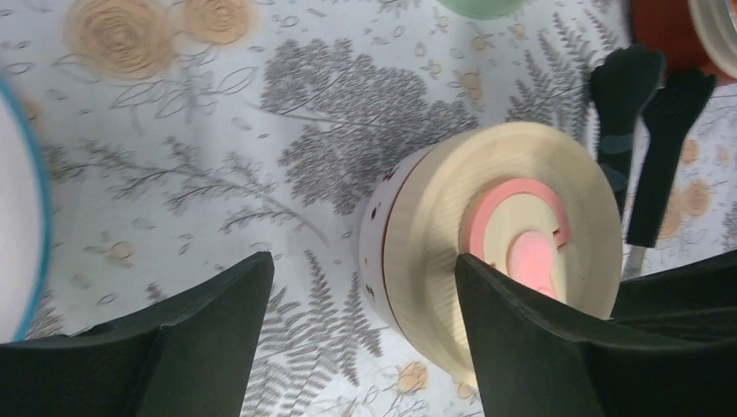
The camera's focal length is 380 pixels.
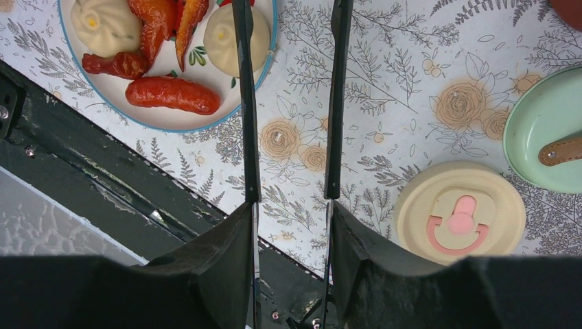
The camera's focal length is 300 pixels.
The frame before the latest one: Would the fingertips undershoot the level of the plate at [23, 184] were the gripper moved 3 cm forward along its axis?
No.
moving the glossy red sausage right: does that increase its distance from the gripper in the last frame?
No.
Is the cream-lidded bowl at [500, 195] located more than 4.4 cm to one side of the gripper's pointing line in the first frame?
Yes.
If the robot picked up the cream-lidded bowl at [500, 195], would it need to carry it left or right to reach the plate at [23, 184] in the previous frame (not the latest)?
Left.
